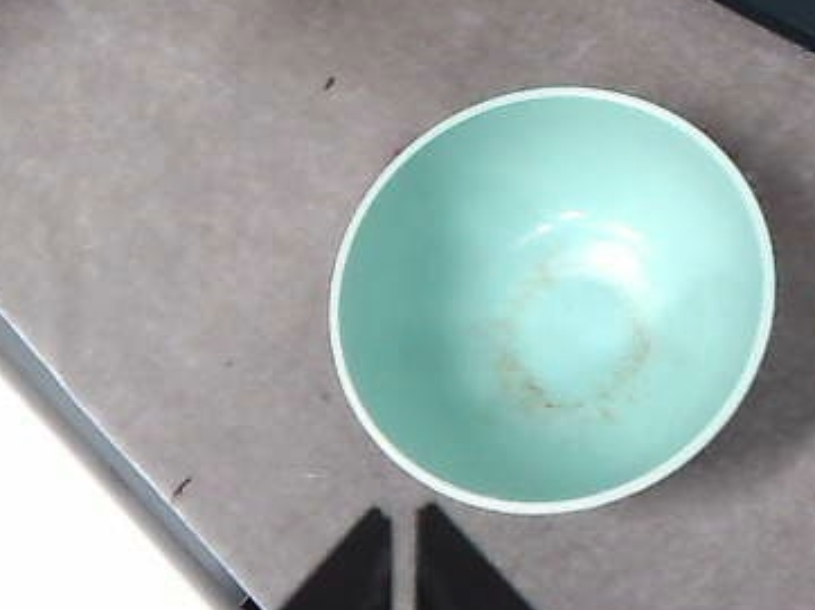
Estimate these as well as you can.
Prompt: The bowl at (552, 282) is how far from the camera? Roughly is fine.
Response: 13 in

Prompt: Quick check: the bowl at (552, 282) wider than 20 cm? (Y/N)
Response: N

